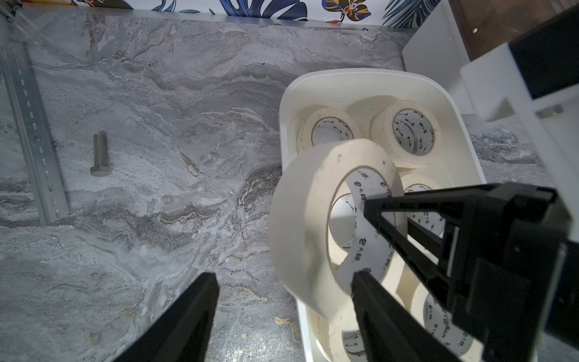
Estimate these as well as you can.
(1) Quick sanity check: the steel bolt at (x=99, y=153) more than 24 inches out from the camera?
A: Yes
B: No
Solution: B
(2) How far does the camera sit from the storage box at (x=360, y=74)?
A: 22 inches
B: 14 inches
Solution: B
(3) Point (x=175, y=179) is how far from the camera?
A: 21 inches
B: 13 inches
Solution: B
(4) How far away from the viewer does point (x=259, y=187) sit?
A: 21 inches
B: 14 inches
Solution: B
